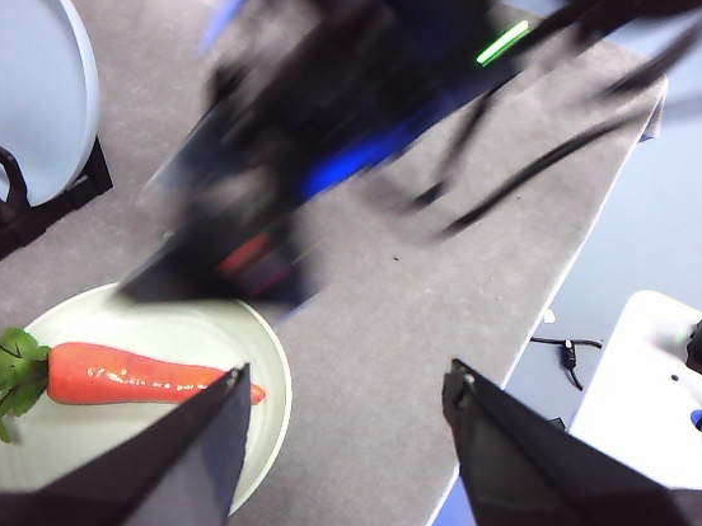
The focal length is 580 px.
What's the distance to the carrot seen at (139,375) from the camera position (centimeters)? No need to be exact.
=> 39 cm.
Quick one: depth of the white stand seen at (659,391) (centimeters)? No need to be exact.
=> 43 cm.
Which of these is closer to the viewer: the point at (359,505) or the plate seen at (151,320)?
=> The point at (359,505).
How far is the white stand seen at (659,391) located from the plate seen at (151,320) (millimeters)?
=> 381 mm.
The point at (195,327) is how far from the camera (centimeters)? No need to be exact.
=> 44 cm.
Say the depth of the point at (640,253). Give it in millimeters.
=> 1606 mm.
